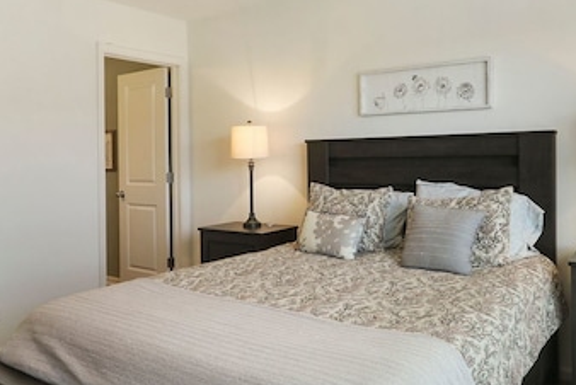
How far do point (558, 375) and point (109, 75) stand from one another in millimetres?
4674

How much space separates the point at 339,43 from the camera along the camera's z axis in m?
3.67

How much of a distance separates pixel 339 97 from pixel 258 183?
1009 millimetres

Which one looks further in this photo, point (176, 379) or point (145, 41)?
point (145, 41)

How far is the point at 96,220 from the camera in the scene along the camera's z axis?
3.99m

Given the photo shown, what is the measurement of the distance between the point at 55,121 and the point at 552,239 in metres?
3.32

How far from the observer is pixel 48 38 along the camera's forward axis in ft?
12.1

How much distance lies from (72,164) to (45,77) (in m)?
0.63

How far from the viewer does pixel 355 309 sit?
6.11ft

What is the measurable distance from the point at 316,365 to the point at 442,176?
2.08 meters

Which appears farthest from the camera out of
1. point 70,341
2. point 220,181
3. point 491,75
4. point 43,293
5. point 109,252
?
point 109,252

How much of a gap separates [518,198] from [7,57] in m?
3.30

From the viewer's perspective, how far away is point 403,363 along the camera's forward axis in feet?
4.36

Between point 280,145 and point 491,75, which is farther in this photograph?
point 280,145

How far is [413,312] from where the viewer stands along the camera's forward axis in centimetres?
181

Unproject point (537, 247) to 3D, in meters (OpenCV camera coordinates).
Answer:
(1.40, 0.31, 2.83)

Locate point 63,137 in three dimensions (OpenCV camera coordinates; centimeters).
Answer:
(-158, -40, 378)

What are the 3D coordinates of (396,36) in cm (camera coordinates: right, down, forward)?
(73, -105, 339)

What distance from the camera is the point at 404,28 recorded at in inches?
132

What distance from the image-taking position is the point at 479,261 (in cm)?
253

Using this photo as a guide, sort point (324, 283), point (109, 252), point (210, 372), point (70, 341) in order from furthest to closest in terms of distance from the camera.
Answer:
1. point (109, 252)
2. point (324, 283)
3. point (70, 341)
4. point (210, 372)

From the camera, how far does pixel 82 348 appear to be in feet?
5.80

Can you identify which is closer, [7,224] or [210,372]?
[210,372]
